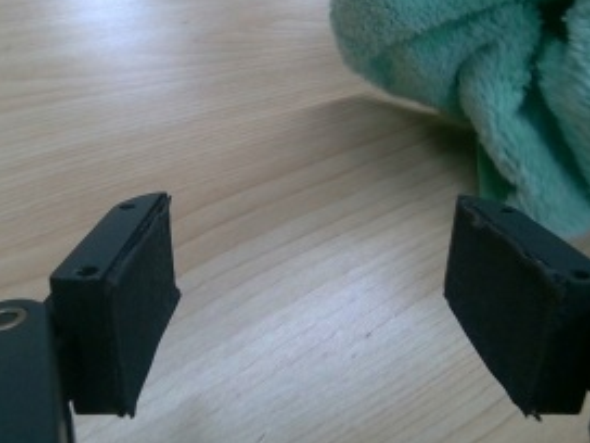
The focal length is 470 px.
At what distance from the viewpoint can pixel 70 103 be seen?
210mm

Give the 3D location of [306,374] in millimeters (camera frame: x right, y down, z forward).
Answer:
(4, 49, 150)

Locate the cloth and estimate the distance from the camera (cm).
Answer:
[539, 72], 17.2 cm

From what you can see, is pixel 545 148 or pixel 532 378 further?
pixel 545 148

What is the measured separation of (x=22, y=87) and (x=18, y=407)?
20.2 centimetres

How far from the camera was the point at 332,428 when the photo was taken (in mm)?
141

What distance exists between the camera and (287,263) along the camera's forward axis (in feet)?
0.570

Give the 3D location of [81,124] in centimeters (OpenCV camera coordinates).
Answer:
(-9.3, -4.2, 20.3)

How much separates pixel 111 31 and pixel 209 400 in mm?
201

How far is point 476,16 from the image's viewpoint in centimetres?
17.4

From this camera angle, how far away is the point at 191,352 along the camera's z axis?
14.9 centimetres

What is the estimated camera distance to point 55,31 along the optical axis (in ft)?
0.788

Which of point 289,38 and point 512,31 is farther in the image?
point 289,38

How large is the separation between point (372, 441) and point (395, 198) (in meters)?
0.099

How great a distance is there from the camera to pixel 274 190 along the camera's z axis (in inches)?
7.67

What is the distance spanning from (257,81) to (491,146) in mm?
116

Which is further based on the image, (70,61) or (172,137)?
(70,61)

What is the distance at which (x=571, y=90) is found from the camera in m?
0.160
